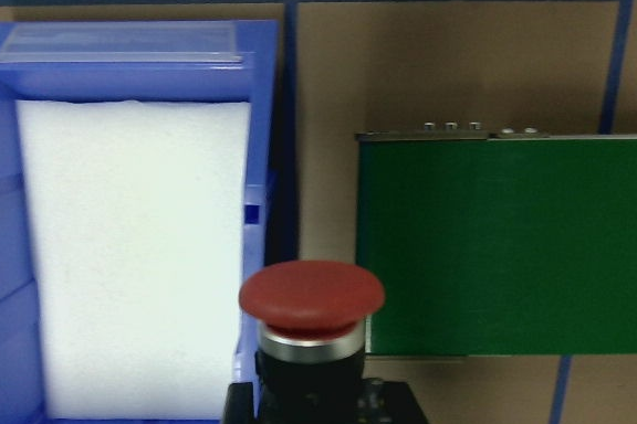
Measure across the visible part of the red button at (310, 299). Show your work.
Actual size: about 4.1 cm
Edge pixels: (239, 299), (384, 299)
Size in pixels = 384 - 239 = 145 px
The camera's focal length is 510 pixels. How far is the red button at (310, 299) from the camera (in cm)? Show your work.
Depth = focal length * actual size / size in pixels = 510 * 4.1 / 145 = 14.4 cm
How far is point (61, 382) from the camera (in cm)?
41.8
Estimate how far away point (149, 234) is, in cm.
38.7
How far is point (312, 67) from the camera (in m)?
0.384
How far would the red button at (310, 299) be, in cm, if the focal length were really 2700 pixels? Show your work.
Depth = focal length * actual size / size in pixels = 2700 * 4.1 / 145 = 76.3 cm
